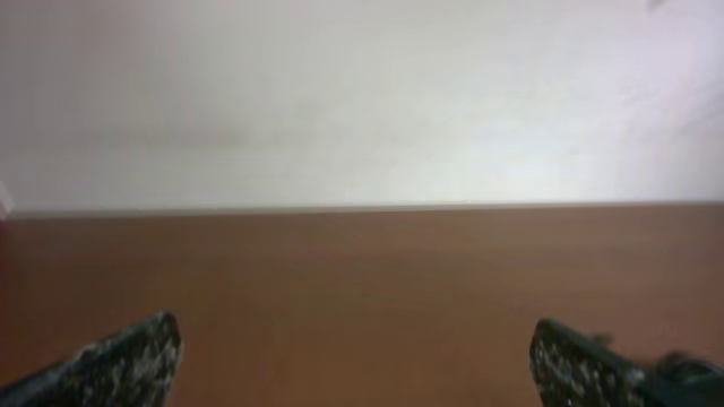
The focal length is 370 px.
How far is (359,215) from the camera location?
0.617 m

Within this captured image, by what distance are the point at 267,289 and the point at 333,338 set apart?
0.370ft

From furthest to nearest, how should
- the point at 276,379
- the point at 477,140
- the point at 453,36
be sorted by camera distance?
the point at 477,140 → the point at 453,36 → the point at 276,379

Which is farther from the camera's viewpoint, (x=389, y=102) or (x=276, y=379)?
(x=389, y=102)

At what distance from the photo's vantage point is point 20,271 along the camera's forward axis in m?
0.458

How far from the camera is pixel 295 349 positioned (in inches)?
13.67

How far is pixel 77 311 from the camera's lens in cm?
39.3

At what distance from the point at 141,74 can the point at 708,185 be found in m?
1.002

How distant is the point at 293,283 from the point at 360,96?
307 mm

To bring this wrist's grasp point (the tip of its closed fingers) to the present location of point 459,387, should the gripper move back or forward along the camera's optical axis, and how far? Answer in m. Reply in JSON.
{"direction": "forward", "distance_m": 0.215}

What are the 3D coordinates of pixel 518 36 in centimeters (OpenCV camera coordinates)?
(23.7, -25.6, 55.7)

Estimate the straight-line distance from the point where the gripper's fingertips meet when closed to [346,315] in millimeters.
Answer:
308

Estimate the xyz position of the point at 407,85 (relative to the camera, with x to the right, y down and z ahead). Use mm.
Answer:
(70, -187, 575)

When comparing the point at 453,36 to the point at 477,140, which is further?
the point at 477,140

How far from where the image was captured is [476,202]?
662 millimetres

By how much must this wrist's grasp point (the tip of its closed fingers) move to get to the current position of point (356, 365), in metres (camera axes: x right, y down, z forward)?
(-0.005, 0.112, 0.236)

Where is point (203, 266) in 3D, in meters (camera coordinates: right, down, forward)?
(-0.208, 0.080, 0.475)

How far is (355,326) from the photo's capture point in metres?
0.378

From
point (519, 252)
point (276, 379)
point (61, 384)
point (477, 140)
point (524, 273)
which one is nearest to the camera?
point (61, 384)

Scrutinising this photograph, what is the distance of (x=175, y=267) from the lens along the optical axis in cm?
47.1

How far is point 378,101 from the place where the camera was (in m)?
0.582

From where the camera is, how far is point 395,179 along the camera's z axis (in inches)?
24.99

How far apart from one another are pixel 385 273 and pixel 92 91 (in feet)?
1.697

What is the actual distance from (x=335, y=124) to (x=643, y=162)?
553 millimetres

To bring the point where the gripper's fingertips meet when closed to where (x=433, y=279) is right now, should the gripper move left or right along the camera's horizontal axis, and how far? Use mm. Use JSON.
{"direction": "right", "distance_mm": 88}

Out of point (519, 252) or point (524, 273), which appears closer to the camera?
point (524, 273)

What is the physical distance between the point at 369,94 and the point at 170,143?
1.078 ft
